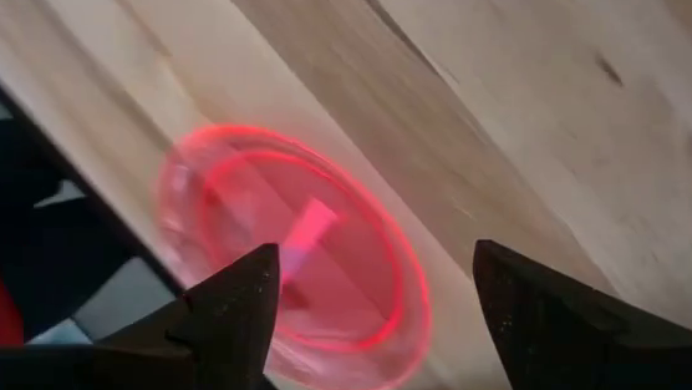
closer one? the spot at (486, 39) / the spot at (403, 284)
=> The spot at (486, 39)
I'm trying to tell which is farther from the camera, the spot at (326, 261) or the spot at (327, 157).
=> The spot at (326, 261)
Give me the depth of the spot at (561, 345).
=> 7.1 centimeters
distance the spot at (326, 261) and the spot at (330, 298)
=> 2.6 centimeters
Compute the depth of the spot at (330, 298) in camera coordinates.
=> 22.0 centimeters
